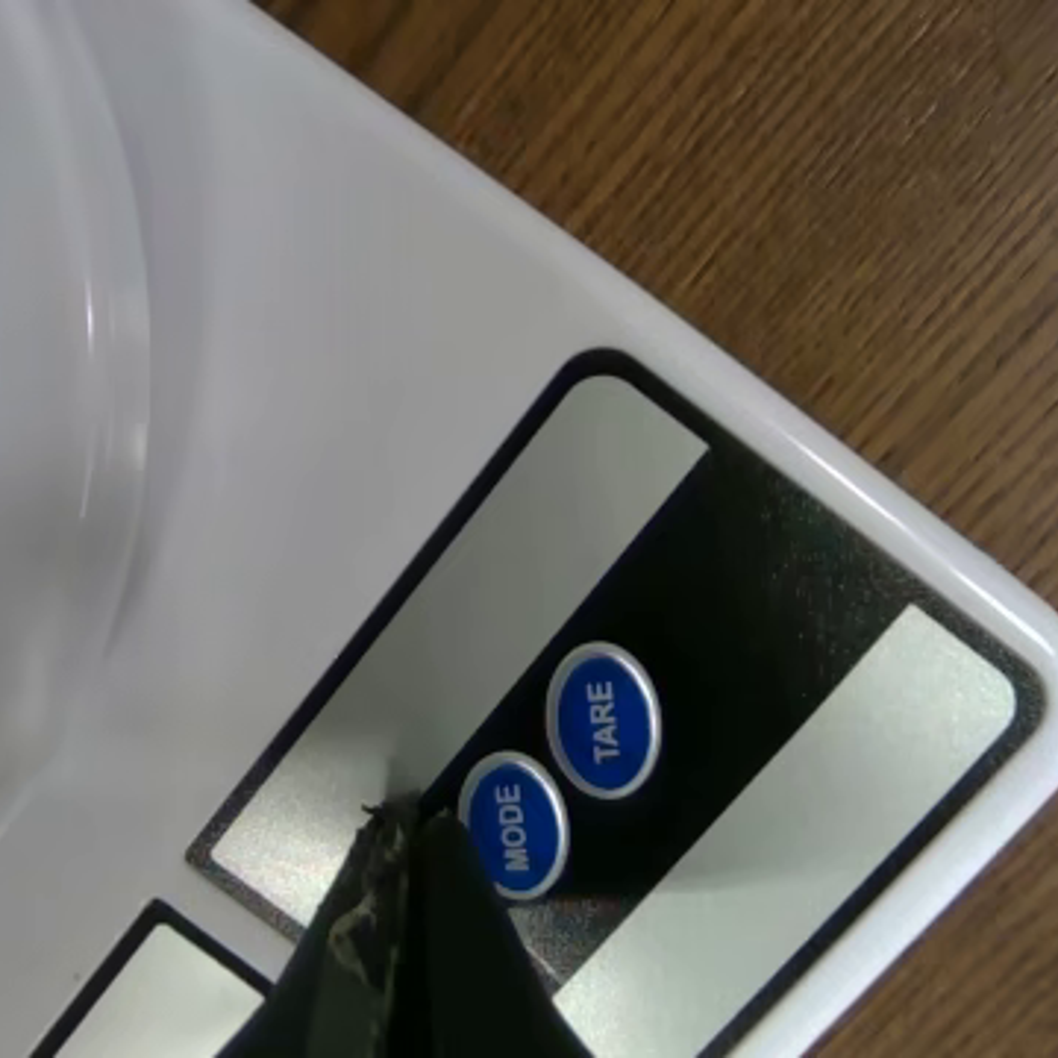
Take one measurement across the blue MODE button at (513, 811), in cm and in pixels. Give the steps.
Physical size: about 1.5 cm
Opposite edges: (488, 756), (549, 890)
Size in pixels = sqrt((549 - 488)^2 + (890 - 756)^2) = 147 px
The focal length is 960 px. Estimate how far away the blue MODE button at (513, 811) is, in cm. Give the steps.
Depth = focal length * physical size / size in pixels = 960 * 1.5 / 147 = 9.8 cm
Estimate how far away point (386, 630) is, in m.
0.095
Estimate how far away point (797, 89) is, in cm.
10.4
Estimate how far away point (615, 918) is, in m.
0.096
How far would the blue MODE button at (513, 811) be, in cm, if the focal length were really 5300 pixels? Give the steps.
Depth = focal length * physical size / size in pixels = 5300 * 1.5 / 147 = 54.1 cm
